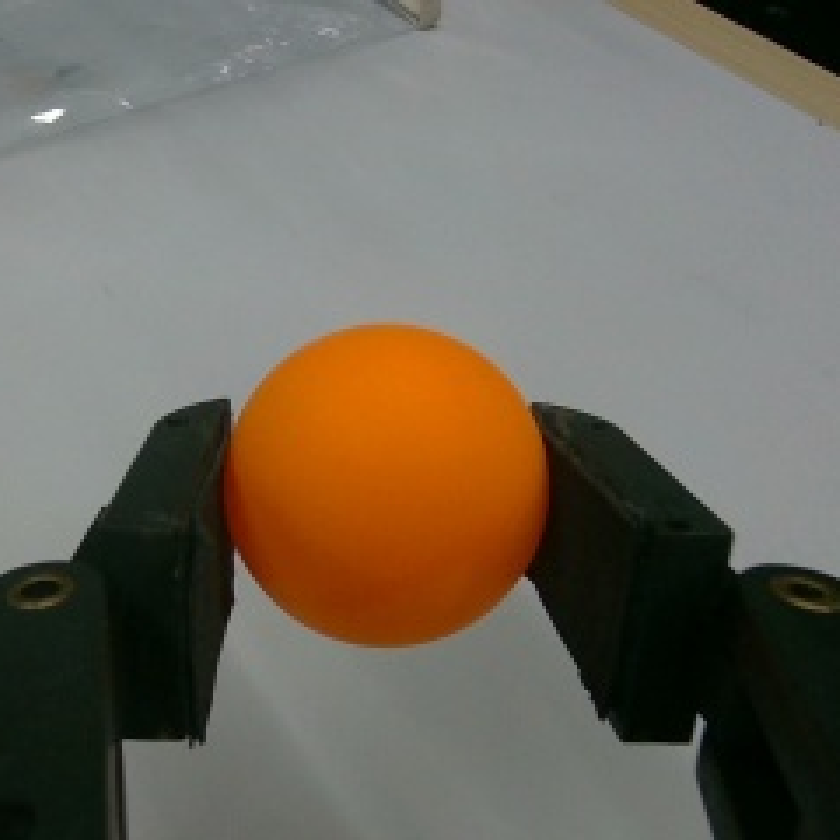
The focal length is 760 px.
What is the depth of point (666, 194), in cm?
28.0
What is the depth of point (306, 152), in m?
0.275
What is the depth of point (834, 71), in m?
1.480
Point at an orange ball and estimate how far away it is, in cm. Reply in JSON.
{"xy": [386, 481], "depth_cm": 7.4}
